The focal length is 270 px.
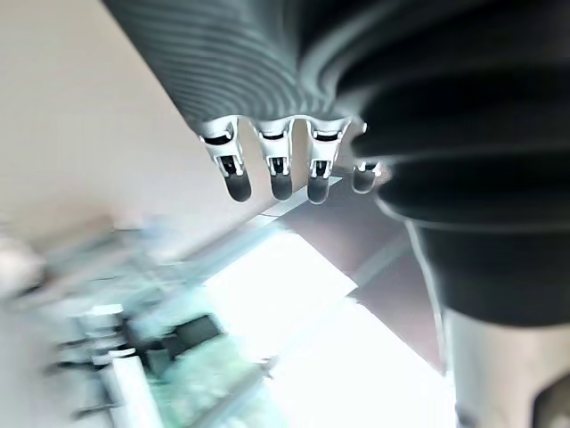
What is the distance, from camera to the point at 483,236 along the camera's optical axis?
0.063 m

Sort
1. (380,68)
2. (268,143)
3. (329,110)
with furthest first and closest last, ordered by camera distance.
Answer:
(268,143)
(329,110)
(380,68)

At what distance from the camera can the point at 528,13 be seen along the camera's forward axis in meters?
0.042

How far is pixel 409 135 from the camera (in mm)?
61

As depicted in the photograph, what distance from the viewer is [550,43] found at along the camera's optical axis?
4.4cm

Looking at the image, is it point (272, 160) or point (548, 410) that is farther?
point (272, 160)

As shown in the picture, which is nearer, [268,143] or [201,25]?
[201,25]

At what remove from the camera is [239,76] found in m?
0.074

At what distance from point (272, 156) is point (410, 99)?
0.300 ft

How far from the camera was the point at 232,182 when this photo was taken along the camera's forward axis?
0.476 ft

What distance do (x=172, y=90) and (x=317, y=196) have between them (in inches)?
4.19

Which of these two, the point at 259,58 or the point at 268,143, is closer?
the point at 259,58

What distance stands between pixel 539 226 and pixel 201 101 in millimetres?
90

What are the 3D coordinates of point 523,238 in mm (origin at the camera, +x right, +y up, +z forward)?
(50, -3, 59)

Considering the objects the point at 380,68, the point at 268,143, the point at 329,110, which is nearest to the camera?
the point at 380,68

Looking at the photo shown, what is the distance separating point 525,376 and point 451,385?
2.4cm

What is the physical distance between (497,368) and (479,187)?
0.048m

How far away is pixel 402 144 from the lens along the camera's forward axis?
0.063m

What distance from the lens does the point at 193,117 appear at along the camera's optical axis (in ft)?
0.291

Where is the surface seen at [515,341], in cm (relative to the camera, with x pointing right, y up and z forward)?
(5.4, -2.9, 6.6)

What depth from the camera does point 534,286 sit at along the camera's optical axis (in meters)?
0.060

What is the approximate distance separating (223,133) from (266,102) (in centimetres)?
3.1

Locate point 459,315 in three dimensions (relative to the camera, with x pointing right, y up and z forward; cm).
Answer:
(4.6, -2.5, 7.4)
